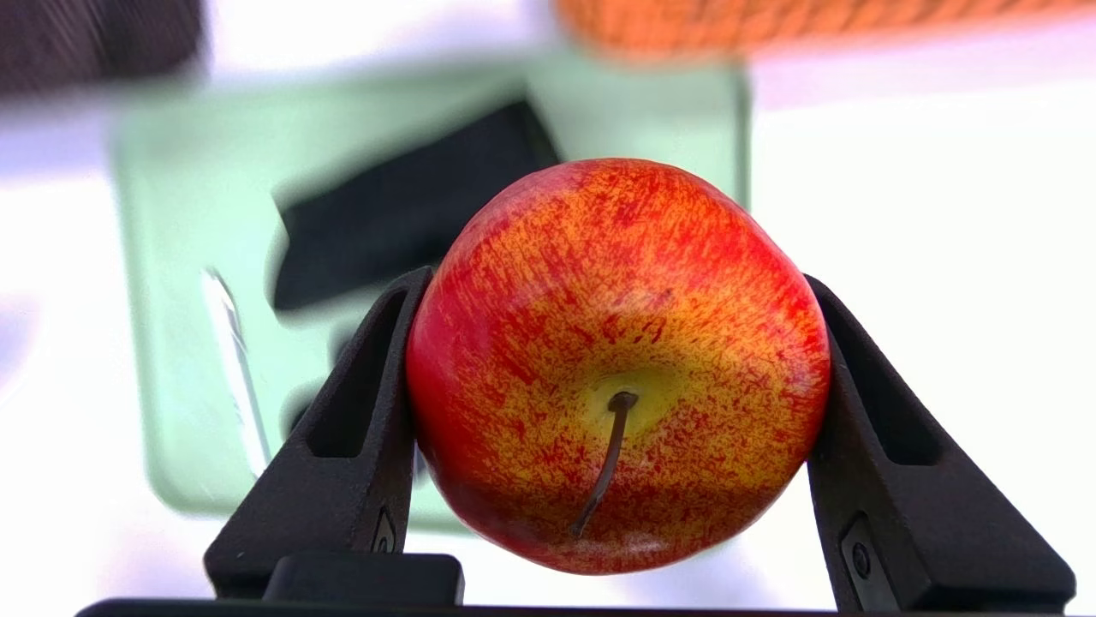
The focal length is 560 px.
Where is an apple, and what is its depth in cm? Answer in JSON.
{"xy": [618, 344], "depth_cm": 8.0}
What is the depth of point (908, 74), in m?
0.266
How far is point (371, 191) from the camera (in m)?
0.286
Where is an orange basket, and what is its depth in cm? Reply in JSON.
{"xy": [637, 28], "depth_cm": 20.4}
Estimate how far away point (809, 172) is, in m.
0.278
